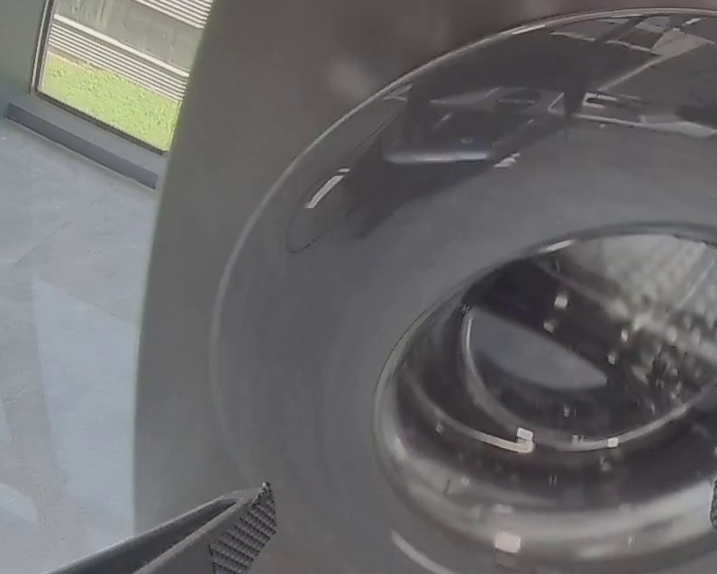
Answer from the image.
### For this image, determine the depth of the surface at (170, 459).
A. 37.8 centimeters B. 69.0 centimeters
A.

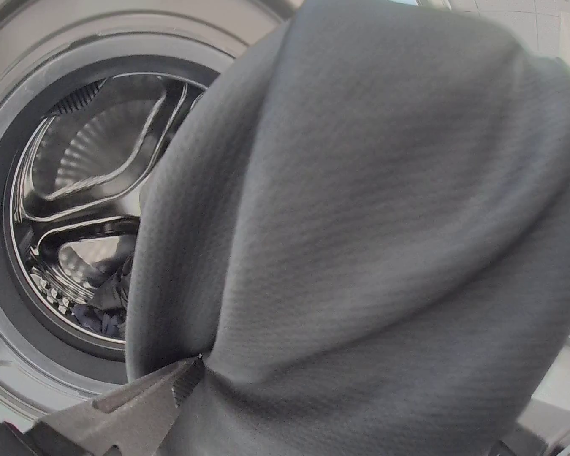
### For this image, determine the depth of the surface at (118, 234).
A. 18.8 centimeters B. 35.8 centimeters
B.

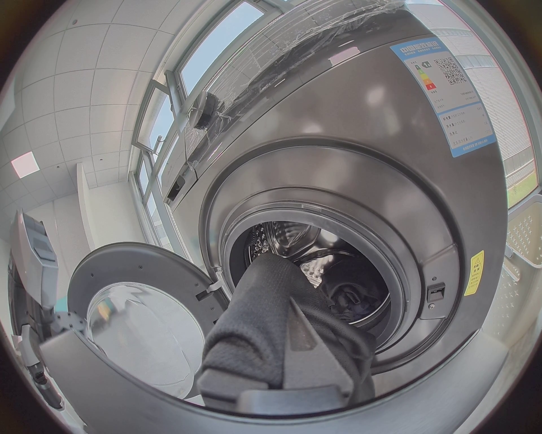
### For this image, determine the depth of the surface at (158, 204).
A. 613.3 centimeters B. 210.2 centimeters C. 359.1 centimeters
B.

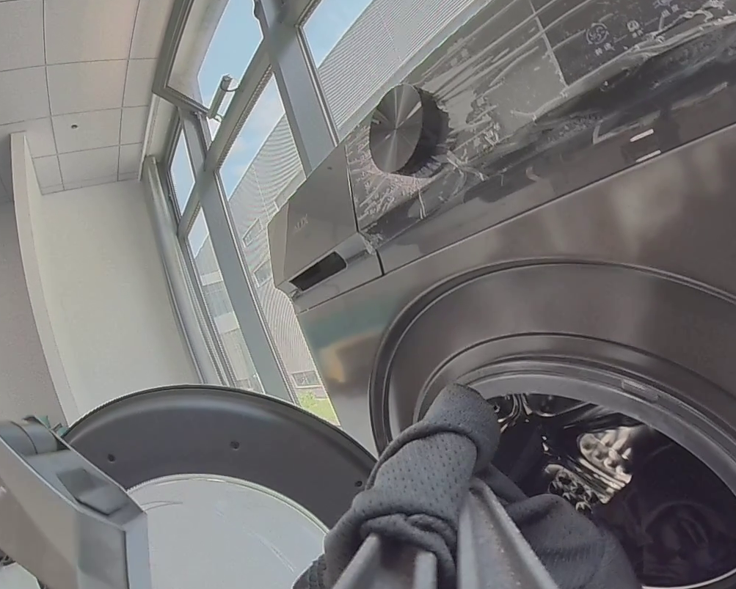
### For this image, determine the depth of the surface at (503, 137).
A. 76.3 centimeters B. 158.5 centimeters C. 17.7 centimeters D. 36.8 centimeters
C.

